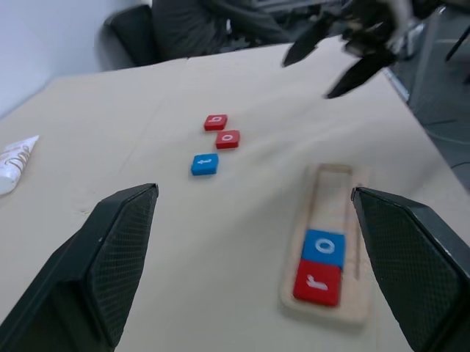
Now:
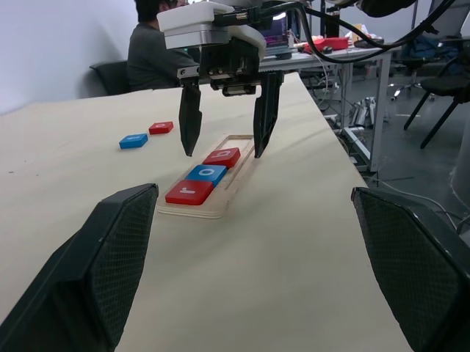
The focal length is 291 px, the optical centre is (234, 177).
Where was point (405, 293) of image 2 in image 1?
on the gripper
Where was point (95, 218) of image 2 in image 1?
on the gripper
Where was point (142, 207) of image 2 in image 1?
on the gripper
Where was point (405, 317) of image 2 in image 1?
on the gripper
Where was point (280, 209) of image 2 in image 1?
hidden
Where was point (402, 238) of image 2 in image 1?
on the gripper
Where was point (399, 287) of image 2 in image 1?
on the gripper
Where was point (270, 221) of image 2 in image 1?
hidden
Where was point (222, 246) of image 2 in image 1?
out of view
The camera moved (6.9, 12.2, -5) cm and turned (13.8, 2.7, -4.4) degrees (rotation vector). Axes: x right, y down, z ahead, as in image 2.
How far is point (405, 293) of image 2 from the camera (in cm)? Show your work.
In image 1: it moves with the camera, so can't triangulate
Estimated depth ≈ 7.0 cm
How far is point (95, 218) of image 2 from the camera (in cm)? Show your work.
In image 1: it moves with the camera, so can't triangulate
Estimated depth ≈ 7.0 cm
